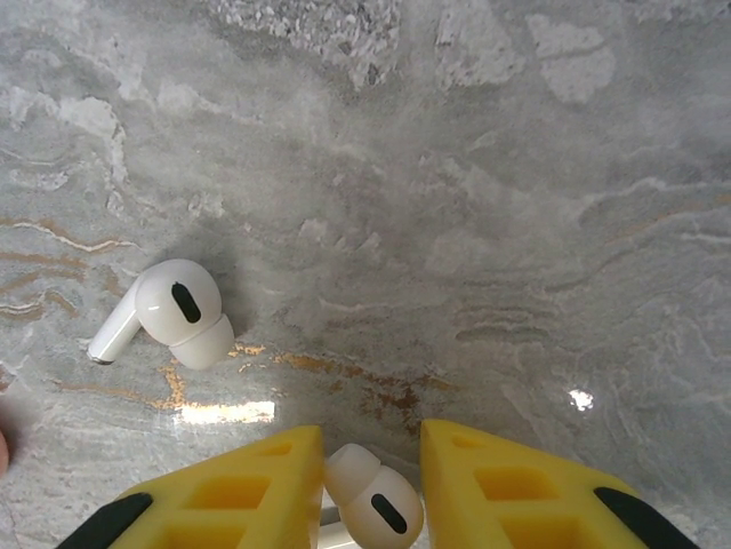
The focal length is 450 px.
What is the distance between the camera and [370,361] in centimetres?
9.2

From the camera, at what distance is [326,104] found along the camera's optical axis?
0.083 meters

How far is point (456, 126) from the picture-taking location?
8.0 centimetres

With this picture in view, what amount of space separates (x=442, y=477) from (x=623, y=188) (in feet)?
0.193

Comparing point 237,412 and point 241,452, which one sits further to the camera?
point 237,412

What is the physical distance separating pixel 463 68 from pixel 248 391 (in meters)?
0.078

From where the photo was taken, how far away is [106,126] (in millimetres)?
89

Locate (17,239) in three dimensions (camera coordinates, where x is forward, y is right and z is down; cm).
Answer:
(9.7, -7.7, -0.8)

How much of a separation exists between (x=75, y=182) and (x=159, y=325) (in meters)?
0.038

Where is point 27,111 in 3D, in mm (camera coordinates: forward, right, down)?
(91, -70, -33)

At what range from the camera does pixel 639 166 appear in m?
0.078

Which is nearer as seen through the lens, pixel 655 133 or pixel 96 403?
pixel 655 133

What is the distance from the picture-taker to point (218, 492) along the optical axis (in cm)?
7.1

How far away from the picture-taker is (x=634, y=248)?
0.265ft

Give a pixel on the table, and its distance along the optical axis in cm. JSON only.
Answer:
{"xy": [480, 172], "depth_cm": 8.1}

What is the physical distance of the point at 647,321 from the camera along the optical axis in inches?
3.27

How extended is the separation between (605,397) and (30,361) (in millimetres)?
127

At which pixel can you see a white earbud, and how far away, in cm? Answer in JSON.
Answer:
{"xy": [371, 503], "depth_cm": 8.4}
